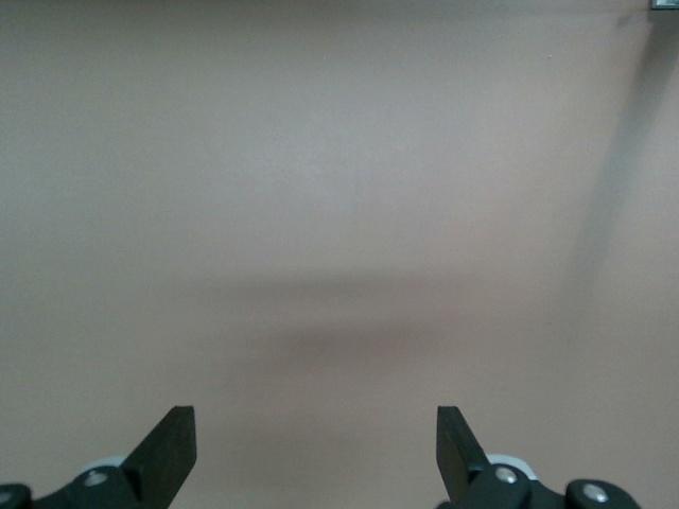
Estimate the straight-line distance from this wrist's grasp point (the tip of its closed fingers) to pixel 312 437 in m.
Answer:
0.444

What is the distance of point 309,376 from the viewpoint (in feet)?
1.819

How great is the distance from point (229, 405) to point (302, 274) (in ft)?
0.686

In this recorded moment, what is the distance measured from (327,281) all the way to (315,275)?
17mm

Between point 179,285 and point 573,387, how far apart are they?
0.549 meters

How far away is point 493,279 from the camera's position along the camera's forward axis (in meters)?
0.537

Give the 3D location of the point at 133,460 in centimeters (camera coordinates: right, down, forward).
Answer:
(-6.0, 5.8, 11.6)

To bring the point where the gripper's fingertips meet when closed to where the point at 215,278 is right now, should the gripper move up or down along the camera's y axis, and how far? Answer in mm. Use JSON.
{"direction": "up", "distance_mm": 37}

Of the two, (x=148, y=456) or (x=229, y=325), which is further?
(x=229, y=325)

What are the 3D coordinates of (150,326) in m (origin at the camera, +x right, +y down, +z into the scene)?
(-0.256, 0.089, 0.543)

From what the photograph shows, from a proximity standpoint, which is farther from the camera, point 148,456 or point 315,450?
point 315,450

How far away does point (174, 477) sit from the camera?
0.131 metres

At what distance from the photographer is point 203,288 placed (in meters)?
0.537

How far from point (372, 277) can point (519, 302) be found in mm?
197

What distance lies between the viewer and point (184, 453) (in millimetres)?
140

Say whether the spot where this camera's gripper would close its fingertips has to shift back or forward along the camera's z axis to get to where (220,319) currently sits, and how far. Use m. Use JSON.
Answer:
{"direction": "forward", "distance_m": 0.378}

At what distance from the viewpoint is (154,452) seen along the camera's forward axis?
0.120m

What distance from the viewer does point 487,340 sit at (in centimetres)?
54.9

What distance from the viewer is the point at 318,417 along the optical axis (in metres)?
0.563

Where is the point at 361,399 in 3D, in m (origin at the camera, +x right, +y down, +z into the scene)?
(0.025, 0.191, 0.559)

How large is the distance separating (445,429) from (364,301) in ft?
1.331

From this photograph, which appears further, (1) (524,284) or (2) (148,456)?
(1) (524,284)

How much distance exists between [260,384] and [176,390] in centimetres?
11.4

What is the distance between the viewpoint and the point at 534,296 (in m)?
0.540

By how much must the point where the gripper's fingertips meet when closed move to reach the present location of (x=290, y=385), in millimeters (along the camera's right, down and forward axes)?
(-61, 109, 392)
